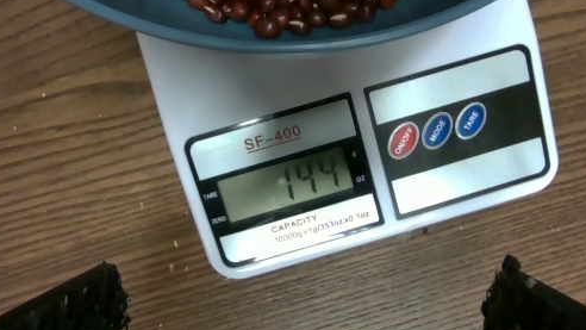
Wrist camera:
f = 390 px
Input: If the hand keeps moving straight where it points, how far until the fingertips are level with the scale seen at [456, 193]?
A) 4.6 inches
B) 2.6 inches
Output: B
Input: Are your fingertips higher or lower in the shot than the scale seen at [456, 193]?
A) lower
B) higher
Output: A
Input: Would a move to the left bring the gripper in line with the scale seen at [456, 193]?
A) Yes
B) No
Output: B
